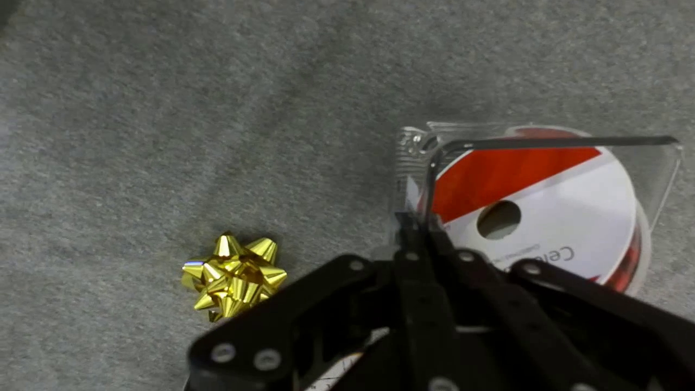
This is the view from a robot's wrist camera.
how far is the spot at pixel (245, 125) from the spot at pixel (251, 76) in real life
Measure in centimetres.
Close to 3.0 cm.
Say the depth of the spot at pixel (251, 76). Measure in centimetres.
Close to 23.9 cm.
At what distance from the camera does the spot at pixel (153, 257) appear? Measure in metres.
It's about 0.275 m away.
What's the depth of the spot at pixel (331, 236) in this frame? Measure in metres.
Its depth is about 0.280 m.
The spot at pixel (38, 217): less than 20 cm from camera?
no
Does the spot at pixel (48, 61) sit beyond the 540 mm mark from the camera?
no
